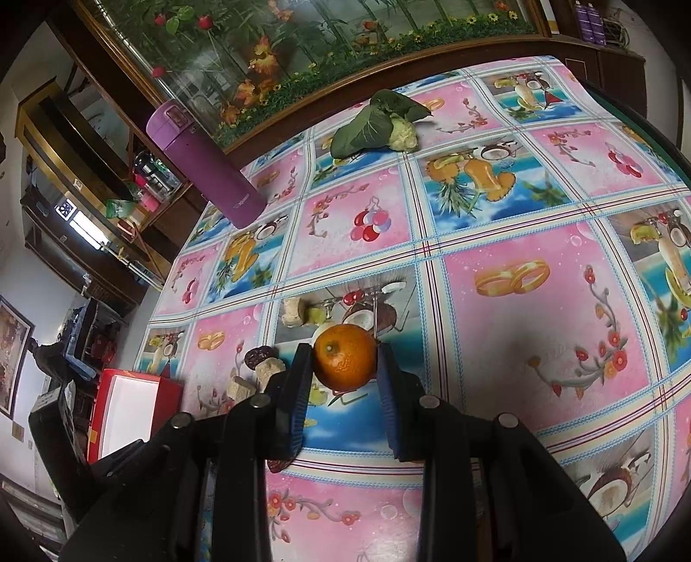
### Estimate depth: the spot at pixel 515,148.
20.7cm

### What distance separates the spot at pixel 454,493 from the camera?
4.3cm

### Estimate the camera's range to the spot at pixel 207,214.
50.6cm

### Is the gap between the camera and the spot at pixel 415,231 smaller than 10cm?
No

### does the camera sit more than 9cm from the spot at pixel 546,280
Yes

